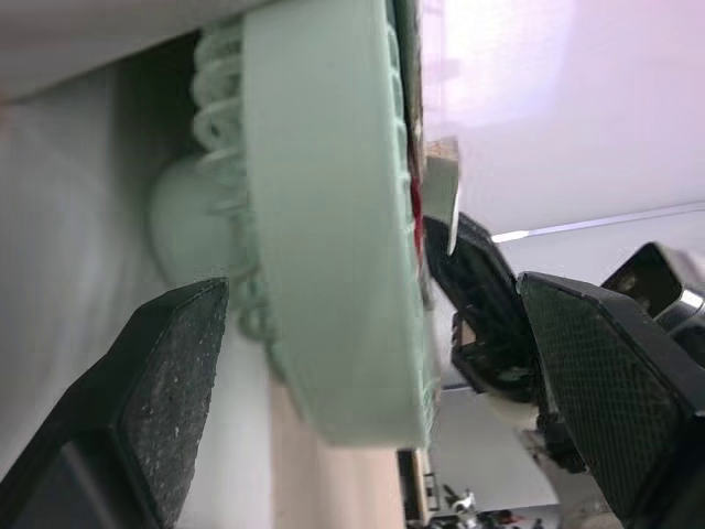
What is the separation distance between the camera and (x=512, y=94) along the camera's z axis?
80.3cm

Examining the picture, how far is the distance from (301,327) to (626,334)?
5.6 cm

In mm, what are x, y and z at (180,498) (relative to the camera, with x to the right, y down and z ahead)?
(-28, 37, 69)

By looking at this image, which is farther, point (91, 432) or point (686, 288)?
point (686, 288)

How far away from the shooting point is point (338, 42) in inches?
2.92

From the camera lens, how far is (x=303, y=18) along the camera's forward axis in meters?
0.075

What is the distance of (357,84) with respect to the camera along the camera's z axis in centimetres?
7.4

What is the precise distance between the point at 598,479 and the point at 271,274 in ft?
0.222

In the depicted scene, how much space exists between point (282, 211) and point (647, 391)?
0.208 ft

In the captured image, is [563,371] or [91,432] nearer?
[91,432]

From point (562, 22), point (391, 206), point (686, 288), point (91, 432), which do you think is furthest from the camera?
point (562, 22)

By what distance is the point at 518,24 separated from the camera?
716mm

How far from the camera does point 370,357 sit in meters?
0.087

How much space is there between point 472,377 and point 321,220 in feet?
0.474

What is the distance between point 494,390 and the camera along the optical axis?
7.66 inches

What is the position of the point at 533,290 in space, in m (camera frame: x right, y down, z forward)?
(0.039, 0.005, 0.095)

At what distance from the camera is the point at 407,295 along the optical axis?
8.1 cm

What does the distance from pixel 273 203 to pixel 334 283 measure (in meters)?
0.018

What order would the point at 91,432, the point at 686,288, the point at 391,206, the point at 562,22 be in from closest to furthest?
the point at 91,432 < the point at 391,206 < the point at 686,288 < the point at 562,22

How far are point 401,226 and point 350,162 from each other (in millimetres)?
14

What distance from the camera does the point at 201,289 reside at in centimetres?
8.4

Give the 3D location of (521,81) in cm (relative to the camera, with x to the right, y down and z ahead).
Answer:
(30.5, -33.7, 78.5)

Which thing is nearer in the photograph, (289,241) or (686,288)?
(289,241)
